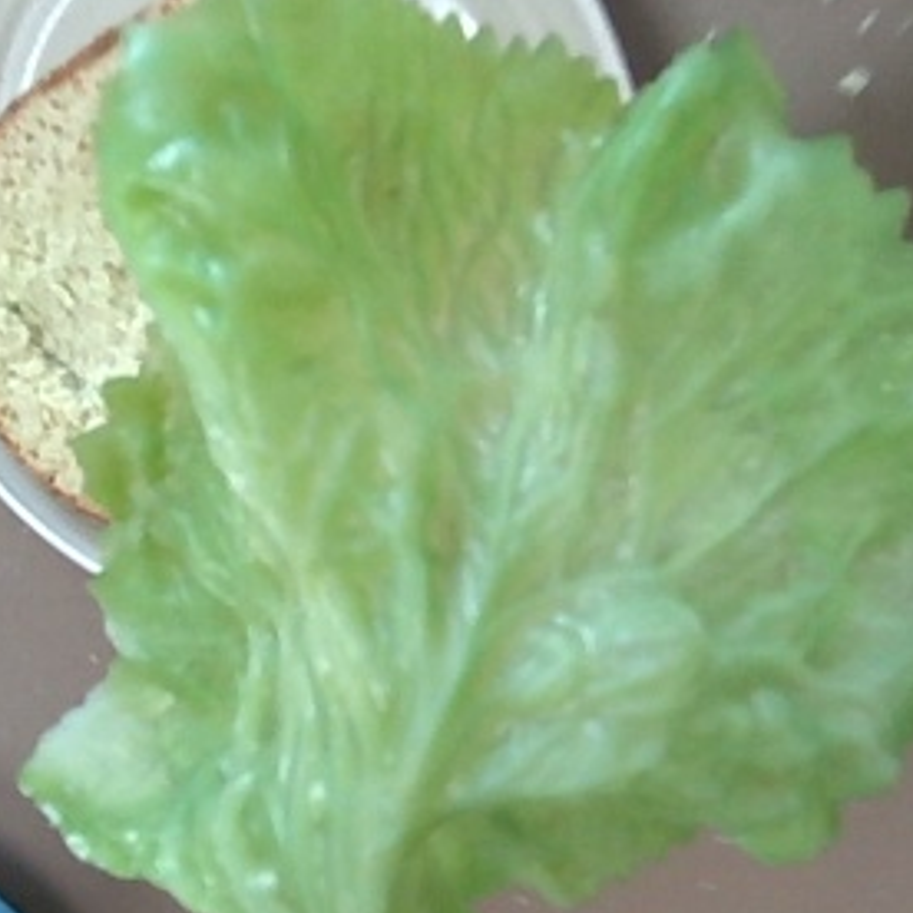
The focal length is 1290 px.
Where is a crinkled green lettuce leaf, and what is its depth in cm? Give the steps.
Position in the image: (491, 507)
Edge pixels: (25, 786), (845, 148)
Size in the image = √((845 − 25)² + (786 − 148)²) = 1039 px
Actual size ≈ 12.8 cm
Distance = focal length × actual size ÷ size in the image = 1290 × 12.8 ÷ 1039 = 15.9 cm
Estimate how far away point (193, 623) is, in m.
0.158
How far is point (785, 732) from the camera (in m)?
0.152
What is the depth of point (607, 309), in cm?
15.0
